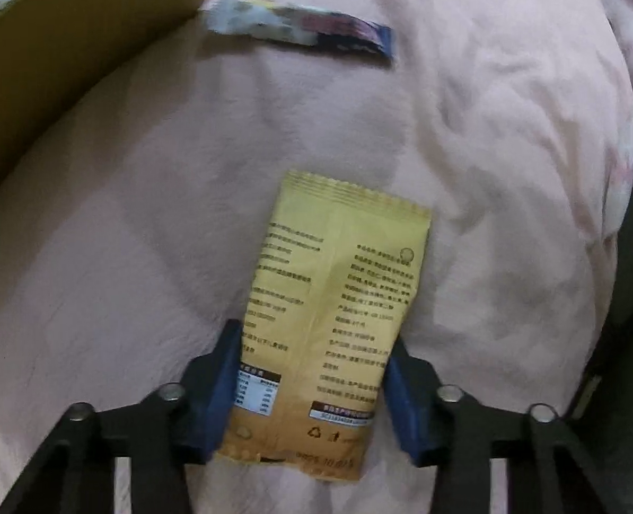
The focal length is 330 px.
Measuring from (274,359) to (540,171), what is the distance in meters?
0.161

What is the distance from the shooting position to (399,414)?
0.260 ft

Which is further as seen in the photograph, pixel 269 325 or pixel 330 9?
pixel 330 9

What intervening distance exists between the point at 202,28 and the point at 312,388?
14.5 cm

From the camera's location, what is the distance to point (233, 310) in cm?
9.8

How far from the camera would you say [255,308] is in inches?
3.80

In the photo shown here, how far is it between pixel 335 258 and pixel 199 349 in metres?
0.051

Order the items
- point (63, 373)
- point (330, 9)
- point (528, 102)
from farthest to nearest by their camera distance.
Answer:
1. point (528, 102)
2. point (330, 9)
3. point (63, 373)

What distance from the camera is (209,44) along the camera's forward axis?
0.107m

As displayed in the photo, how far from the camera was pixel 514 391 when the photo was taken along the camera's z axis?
11.9cm

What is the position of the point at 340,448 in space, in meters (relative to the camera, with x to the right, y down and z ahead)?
(0.008, 0.061, 0.092)

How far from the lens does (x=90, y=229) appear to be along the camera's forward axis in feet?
0.286

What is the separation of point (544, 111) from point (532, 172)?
0.052 meters

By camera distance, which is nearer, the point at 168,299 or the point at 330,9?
the point at 168,299

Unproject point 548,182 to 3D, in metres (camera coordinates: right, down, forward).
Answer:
(0.128, -0.040, 0.142)

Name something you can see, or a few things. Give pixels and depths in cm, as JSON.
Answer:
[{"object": "tan printed snack pouch", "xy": [335, 315], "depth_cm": 9.8}, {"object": "pink bed", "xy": [95, 279], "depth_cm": 8.6}]

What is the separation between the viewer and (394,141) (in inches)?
4.70

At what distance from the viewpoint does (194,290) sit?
0.312 ft
